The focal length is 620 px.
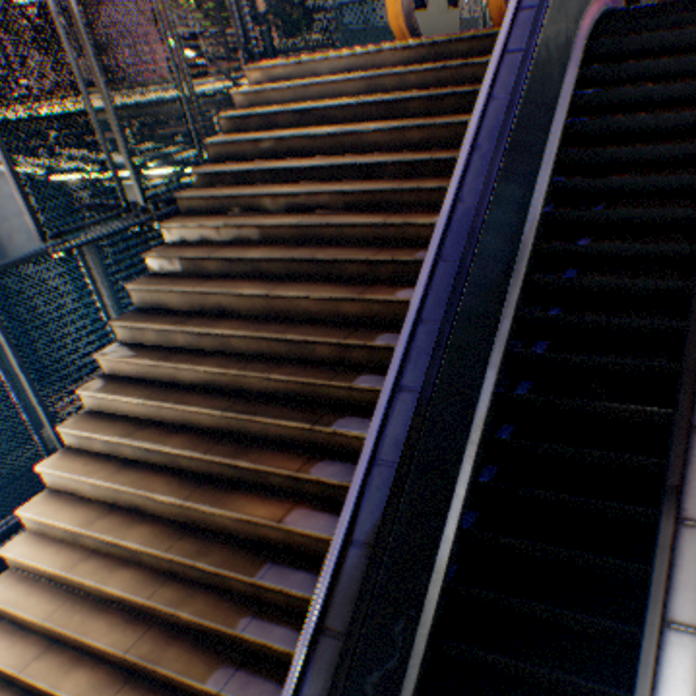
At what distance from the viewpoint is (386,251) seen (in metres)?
6.08

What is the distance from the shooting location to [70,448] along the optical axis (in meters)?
6.92

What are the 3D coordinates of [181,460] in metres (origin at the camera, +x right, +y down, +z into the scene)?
(-1.51, 1.08, 6.02)

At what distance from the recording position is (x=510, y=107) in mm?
5197

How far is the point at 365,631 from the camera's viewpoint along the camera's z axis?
364cm

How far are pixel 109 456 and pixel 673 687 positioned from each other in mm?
5548

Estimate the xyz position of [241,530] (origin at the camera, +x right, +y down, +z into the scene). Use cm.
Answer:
(-88, 158, 538)

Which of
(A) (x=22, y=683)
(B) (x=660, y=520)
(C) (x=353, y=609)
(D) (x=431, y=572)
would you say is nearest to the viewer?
(B) (x=660, y=520)

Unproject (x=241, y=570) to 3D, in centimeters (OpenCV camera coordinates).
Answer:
(-83, 181, 502)

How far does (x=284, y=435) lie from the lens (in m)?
5.66

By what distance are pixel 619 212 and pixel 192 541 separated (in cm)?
485

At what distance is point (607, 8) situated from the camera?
24.1 ft

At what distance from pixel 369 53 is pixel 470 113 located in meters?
1.78

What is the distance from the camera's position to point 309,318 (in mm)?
6289

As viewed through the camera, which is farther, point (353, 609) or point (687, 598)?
point (353, 609)

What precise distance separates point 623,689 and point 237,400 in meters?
4.09

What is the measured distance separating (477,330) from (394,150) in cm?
299

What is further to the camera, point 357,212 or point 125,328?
point 125,328

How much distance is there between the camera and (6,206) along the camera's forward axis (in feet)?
51.2

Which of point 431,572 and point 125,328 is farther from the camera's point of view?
point 125,328

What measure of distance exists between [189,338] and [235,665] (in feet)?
10.9

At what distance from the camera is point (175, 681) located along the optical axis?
4958 millimetres

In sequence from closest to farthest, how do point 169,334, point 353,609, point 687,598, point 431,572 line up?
1. point 687,598
2. point 353,609
3. point 431,572
4. point 169,334
